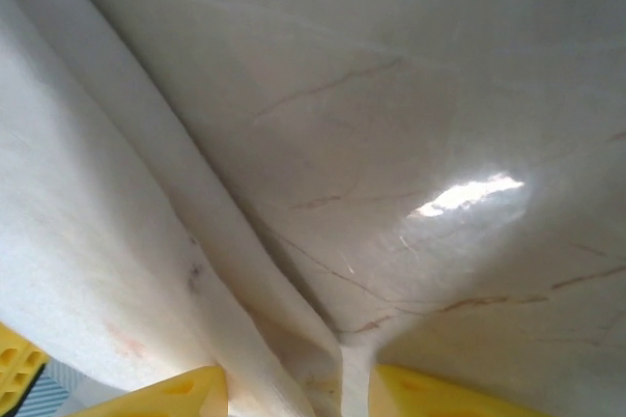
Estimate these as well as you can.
Find the gripper displacement, left-right and up-down in the camera view, that aligns it with the cream-white cloth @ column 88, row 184.

3.5 centimetres to the left, 5.0 centimetres up

